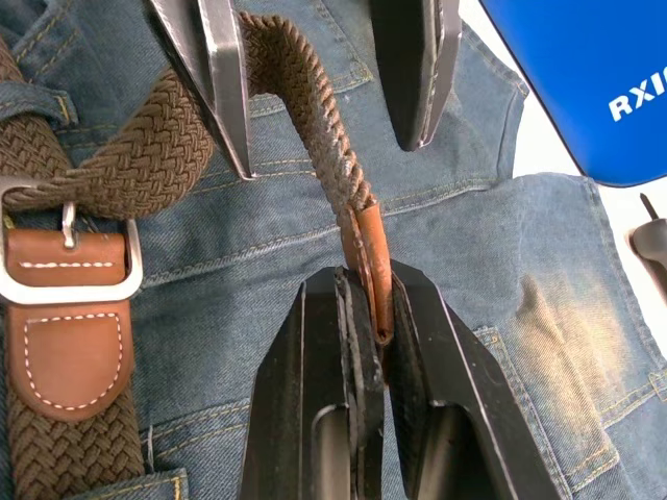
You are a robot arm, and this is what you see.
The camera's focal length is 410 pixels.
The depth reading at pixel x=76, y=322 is 12 cm.
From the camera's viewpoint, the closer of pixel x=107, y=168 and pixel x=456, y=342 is pixel x=456, y=342.
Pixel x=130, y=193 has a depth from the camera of 13 cm.
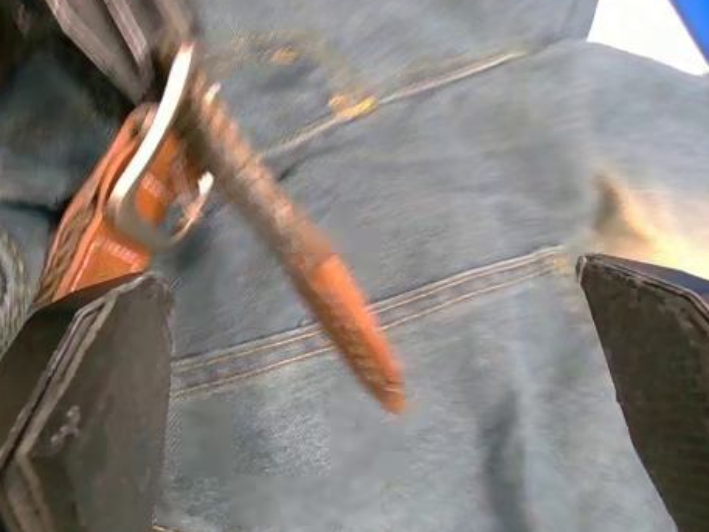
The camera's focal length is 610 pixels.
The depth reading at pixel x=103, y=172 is 12 cm.
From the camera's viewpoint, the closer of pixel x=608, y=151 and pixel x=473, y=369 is pixel x=473, y=369.
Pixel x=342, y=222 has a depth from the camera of 22 cm.
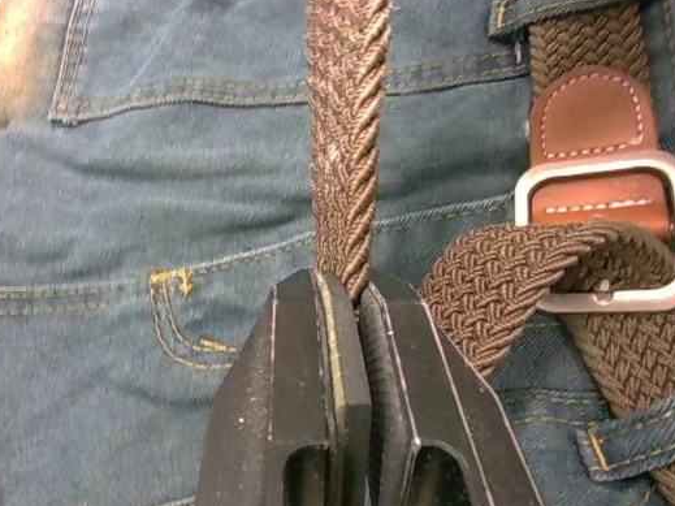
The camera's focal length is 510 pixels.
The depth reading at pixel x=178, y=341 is 16 cm.
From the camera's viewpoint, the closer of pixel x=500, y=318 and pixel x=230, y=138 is pixel x=500, y=318.
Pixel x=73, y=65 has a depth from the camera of 21 cm.
